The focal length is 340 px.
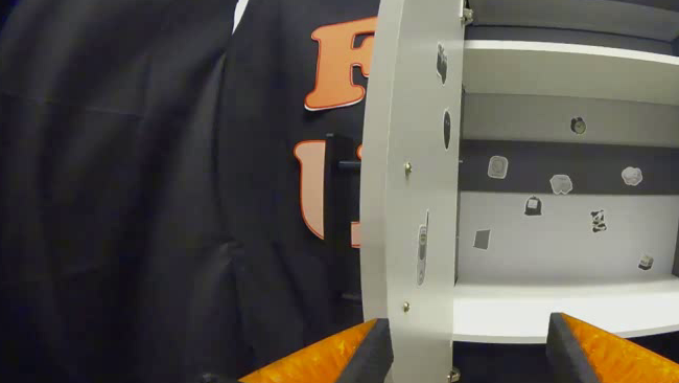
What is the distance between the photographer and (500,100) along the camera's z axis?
65.9cm

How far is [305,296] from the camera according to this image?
3.485 feet

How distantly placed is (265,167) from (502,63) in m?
0.812

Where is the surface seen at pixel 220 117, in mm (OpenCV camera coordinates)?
(-449, -277, 1142)

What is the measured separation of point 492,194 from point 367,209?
0.591m

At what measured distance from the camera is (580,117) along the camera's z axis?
1.910 feet

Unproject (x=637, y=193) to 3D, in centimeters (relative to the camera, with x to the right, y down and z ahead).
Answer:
(64.9, 1.8, 52.3)

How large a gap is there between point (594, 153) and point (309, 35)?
0.955 m

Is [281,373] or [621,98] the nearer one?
[281,373]

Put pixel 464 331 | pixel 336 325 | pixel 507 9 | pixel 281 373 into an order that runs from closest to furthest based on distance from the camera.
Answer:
pixel 281 373 → pixel 464 331 → pixel 507 9 → pixel 336 325

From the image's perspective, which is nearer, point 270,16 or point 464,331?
point 464,331

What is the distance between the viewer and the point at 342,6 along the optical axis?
0.977m

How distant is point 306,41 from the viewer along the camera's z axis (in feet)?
3.346

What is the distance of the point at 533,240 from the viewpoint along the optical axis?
642mm

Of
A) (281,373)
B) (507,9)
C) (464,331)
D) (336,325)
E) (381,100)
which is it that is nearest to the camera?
(281,373)

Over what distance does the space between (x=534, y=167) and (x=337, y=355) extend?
678mm

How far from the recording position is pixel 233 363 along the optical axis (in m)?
1.037

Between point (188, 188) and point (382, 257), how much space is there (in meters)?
1.043

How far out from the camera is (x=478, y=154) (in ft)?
2.252

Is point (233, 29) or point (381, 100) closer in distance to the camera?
point (381, 100)

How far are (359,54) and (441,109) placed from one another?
0.751 meters

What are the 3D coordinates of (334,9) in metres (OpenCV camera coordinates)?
(-0.071, -0.674, 0.987)

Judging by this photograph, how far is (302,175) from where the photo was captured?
1.022 m
